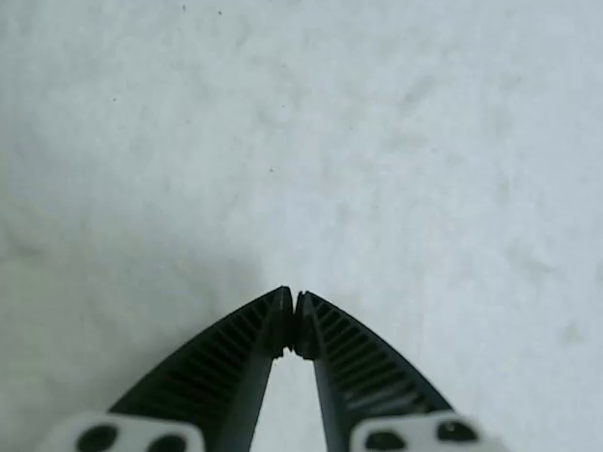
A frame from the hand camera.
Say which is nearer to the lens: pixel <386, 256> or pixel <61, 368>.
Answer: Pixel <61, 368>.
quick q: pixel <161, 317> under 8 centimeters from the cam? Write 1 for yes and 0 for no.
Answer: 0
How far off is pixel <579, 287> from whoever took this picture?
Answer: 21.0 centimeters.
